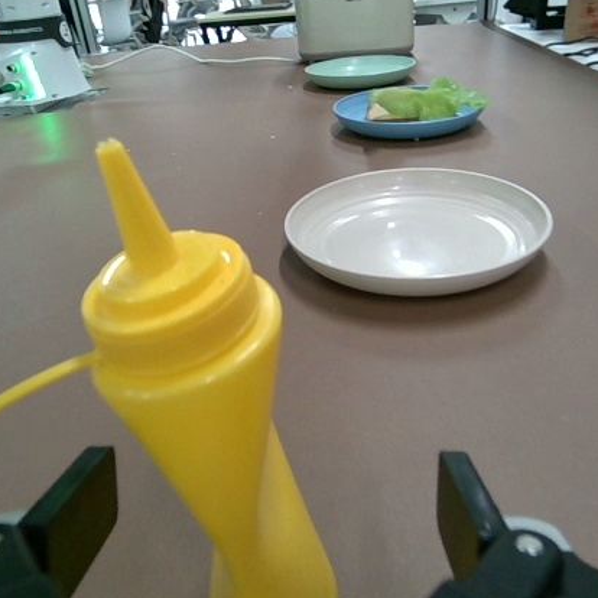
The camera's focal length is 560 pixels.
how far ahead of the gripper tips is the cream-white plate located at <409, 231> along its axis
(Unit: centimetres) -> 29.3 cm ahead.
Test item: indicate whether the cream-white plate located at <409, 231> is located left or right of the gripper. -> That's right.
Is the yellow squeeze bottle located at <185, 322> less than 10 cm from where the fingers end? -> yes
